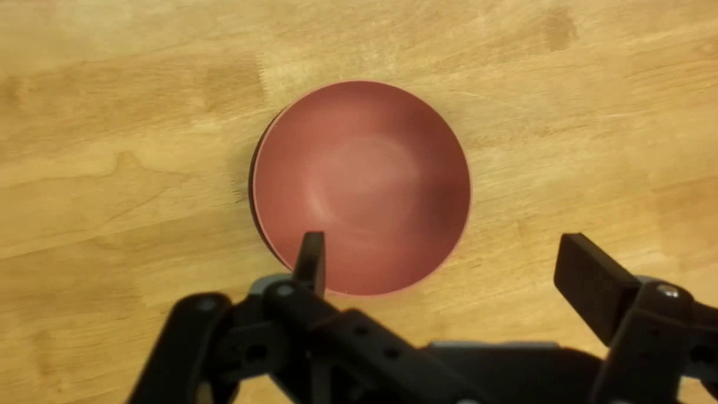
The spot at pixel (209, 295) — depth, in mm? 108 mm
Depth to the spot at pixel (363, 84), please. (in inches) 13.1 in
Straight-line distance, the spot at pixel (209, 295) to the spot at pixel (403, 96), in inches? 10.3 in
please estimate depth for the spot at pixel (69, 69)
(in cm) 37.7 cm
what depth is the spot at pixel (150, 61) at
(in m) 0.381 m
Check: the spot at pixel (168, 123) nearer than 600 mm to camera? Yep
